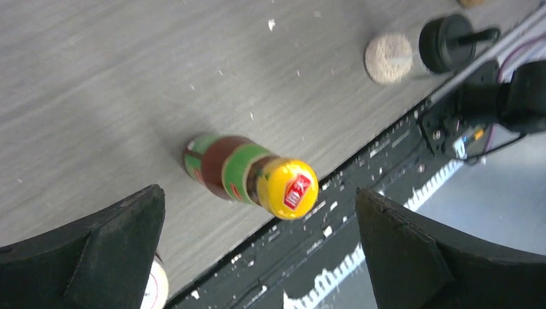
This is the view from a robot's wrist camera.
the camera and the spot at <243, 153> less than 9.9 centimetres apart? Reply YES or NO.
NO

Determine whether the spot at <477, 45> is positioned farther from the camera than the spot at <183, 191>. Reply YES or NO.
YES

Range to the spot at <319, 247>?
41.3 centimetres

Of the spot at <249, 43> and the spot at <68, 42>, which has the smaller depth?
the spot at <68, 42>

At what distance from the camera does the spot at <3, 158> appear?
26.4 centimetres

